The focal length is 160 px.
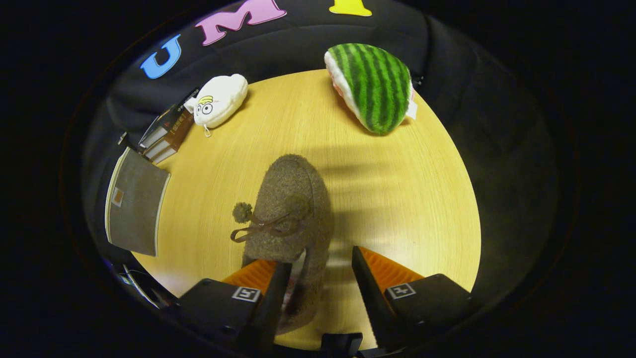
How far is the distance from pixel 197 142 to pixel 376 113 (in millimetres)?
455

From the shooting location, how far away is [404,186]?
0.199 meters

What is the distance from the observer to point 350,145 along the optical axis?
0.803 feet

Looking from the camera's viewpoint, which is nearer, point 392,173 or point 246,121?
point 392,173

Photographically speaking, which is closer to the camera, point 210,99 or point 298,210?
point 298,210

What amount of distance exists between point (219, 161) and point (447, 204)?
409 mm

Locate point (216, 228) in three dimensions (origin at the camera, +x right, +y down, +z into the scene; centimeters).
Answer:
(-17.0, 7.9, 21.5)

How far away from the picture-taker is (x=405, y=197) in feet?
0.629

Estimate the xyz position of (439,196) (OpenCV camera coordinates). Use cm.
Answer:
(16.0, 1.7, 18.1)

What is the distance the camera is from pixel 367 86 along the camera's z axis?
0.641 ft

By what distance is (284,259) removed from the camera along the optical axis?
0.381 ft

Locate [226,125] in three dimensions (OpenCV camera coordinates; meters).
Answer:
(-0.254, -0.183, 0.349)

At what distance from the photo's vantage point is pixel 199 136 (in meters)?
0.358

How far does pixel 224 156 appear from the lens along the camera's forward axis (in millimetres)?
289

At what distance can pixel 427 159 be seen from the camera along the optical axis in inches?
8.30

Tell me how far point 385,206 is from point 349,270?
0.100 meters

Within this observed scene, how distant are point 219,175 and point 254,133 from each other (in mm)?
123

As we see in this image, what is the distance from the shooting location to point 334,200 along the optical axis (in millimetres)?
207

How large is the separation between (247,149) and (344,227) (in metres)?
0.236

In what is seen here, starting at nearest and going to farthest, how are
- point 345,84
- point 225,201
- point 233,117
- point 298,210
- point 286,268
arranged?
point 286,268 → point 298,210 → point 345,84 → point 225,201 → point 233,117

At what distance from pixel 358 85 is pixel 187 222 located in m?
0.412

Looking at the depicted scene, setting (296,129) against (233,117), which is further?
(233,117)

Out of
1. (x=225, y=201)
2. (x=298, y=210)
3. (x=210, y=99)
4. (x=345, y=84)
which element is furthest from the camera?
(x=210, y=99)
